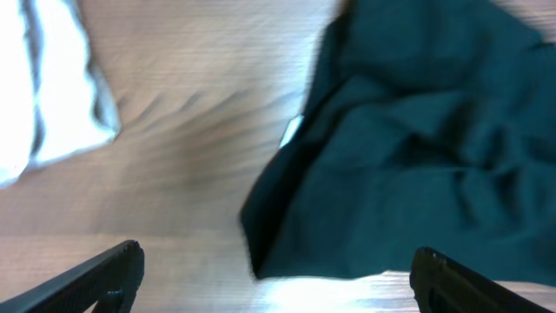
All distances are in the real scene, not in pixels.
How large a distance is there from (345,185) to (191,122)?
0.140m

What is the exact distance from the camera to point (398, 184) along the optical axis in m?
0.242

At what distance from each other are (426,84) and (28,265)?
1.260ft

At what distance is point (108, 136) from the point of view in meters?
0.219

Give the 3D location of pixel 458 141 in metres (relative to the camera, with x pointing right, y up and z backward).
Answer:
(0.151, 0.013, -0.236)

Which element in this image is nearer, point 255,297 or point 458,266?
point 458,266

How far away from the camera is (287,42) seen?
22.6cm

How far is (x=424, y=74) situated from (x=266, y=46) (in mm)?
132

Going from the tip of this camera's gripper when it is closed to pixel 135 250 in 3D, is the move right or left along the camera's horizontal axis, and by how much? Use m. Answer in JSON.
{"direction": "left", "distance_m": 0.046}

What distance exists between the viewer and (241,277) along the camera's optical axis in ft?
0.846

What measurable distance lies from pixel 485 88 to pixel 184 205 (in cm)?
27.3

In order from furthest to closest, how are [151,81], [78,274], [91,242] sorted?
[91,242] → [151,81] → [78,274]

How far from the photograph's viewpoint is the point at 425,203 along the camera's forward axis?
24.5cm

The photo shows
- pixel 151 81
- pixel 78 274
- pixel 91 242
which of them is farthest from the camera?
pixel 91 242

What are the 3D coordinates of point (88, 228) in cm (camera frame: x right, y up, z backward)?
(-17.0, -6.3, -24.9)

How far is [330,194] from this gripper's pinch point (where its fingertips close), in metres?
0.151

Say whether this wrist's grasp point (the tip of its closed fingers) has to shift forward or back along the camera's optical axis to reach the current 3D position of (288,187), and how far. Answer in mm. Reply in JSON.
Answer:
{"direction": "forward", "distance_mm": 149}

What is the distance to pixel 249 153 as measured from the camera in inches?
9.45

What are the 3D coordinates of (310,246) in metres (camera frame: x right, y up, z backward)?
(0.027, -0.076, -0.241)

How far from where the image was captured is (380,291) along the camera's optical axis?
262 millimetres

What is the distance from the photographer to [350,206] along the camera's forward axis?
0.239 metres

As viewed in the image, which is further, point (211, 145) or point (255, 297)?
point (255, 297)

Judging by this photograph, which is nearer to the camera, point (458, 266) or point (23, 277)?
point (458, 266)

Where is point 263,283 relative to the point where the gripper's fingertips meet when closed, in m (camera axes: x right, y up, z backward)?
(-0.013, -0.083, -0.164)

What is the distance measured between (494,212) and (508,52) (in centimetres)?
13.5

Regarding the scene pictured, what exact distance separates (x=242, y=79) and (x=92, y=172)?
152mm

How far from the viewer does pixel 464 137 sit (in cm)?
23.4
